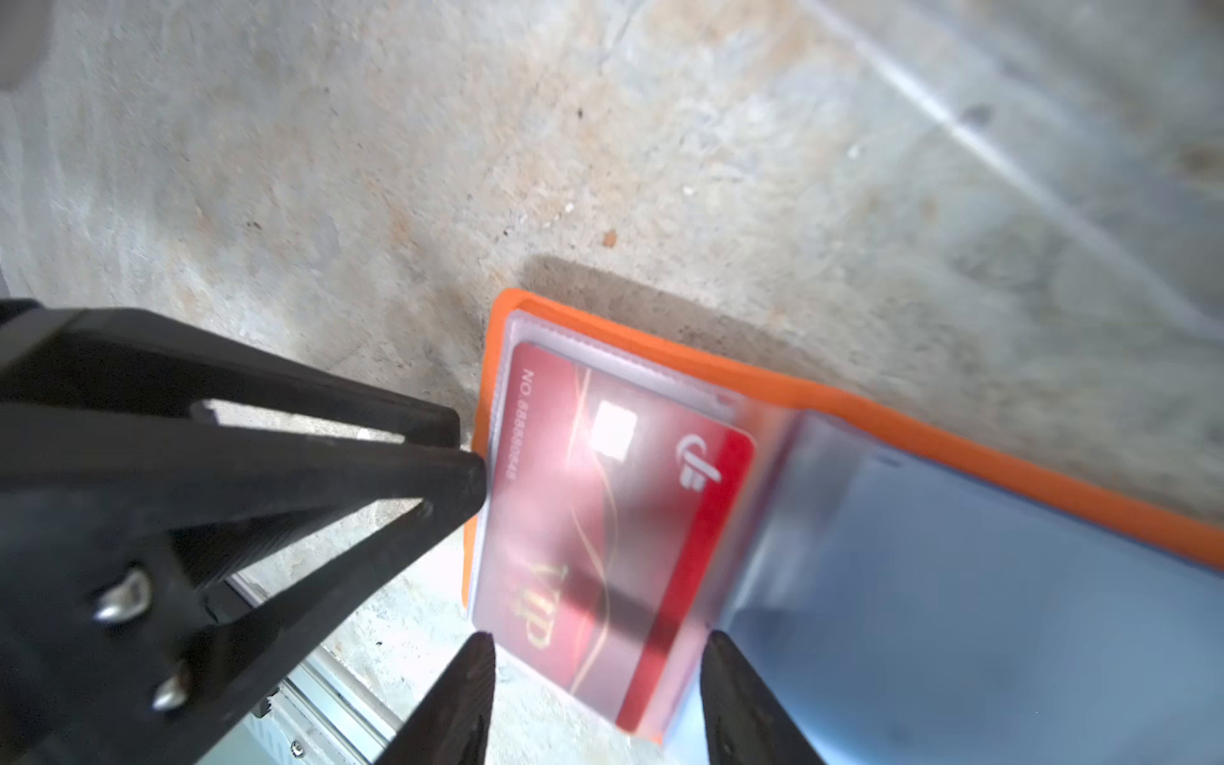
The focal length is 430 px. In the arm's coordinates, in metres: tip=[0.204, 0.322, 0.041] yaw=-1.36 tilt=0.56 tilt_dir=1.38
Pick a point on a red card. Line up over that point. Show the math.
Red card: pixel (597, 504)
Spot straight below the gripper: (615, 615)
Error right in the picture ~ -0.004 m
Error up in the picture ~ 0.028 m
Picture right, in the arm's axes = (cos(yaw), sin(yaw)) = (cos(-1.36), sin(-1.36)) = (0.209, -0.978)
Picture up, in the arm's axes = (-sin(yaw), cos(yaw)) = (0.978, 0.209)
Move = error right * picture right + error up * picture up = -0.004 * (0.209, -0.978) + 0.028 * (0.978, 0.209) = (0.027, 0.010) m
Target = tip + move = (0.204, 0.322) + (0.027, 0.010) = (0.231, 0.332) m
Distance to move = sqrt(0.027**2 + 0.010**2) = 0.029 m
Lined up before the move (within 0.02 m)? 0.029 >= 0.02, so no
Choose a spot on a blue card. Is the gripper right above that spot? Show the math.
Blue card: pixel (960, 597)
Spot straight below the gripper: (615, 615)
Error right in the picture ~ 0.064 m
Error up in the picture ~ 0.024 m
Picture right, in the arm's axes = (cos(yaw), sin(yaw)) = (cos(-1.36), sin(-1.36)) = (0.209, -0.978)
Picture up, in the arm's axes = (-sin(yaw), cos(yaw)) = (0.978, 0.209)
Move = error right * picture right + error up * picture up = 0.064 * (0.209, -0.978) + 0.024 * (0.978, 0.209) = (0.037, -0.058) m
Target = tip + move = (0.204, 0.322) + (0.037, -0.058) = (0.241, 0.264) m
Distance to move = sqrt(0.037**2 + (-0.058)**2) = 0.069 m
Lined up (within 0.02 m)? 0.069 >= 0.02, so no
